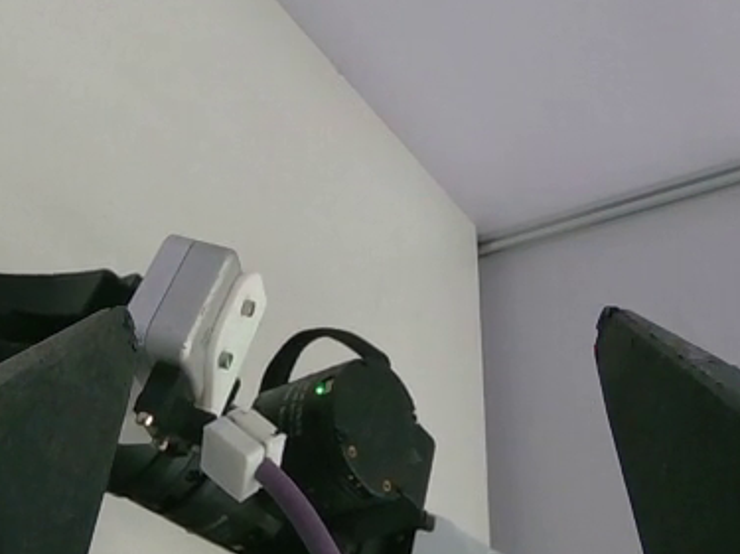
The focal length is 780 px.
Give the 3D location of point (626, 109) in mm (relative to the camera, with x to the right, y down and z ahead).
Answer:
(342, -224, 1020)

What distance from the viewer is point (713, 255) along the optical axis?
3.562ft

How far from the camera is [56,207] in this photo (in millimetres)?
543

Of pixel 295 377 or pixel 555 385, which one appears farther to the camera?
pixel 555 385

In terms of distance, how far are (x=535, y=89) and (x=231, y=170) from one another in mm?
457

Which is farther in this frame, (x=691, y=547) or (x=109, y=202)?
(x=109, y=202)

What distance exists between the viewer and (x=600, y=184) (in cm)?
115.8

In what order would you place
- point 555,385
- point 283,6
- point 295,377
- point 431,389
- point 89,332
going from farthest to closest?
point 555,385
point 431,389
point 283,6
point 295,377
point 89,332

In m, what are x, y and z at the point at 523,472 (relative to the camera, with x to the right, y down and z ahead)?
(0.214, 0.270, 1.089)

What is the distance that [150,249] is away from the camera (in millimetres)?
614

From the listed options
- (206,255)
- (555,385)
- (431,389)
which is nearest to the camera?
(206,255)

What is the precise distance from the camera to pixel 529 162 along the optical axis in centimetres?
112.2

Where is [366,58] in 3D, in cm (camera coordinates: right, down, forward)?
(-0.5, -27.5, 95.8)

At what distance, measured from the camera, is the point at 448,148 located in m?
1.101

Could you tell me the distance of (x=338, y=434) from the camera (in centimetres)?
28.8

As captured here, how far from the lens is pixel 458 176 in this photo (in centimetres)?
115.5

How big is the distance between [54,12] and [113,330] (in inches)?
20.89

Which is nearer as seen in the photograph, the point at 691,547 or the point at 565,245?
the point at 691,547

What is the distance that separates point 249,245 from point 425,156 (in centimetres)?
45.9

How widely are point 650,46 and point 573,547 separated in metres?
0.638

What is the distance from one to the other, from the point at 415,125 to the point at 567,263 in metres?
0.339

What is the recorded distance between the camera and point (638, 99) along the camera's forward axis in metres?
1.000

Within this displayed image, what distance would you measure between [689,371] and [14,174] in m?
0.507
